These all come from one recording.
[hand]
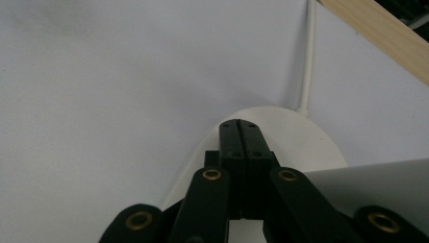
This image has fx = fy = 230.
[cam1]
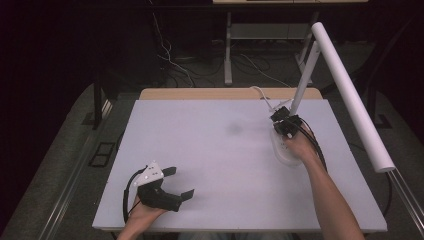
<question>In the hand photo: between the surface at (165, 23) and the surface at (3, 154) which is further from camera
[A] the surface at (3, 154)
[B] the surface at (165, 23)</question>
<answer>B</answer>
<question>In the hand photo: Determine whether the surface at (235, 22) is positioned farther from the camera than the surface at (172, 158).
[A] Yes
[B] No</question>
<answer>A</answer>
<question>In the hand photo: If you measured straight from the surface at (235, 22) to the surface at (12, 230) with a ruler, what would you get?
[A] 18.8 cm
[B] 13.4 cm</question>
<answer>A</answer>
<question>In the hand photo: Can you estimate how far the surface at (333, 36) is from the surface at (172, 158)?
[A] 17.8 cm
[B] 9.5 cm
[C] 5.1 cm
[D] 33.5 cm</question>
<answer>A</answer>
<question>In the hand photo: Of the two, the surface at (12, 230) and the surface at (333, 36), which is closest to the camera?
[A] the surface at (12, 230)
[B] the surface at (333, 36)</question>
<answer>A</answer>
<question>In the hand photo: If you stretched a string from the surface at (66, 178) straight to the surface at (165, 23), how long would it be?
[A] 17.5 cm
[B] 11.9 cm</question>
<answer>B</answer>
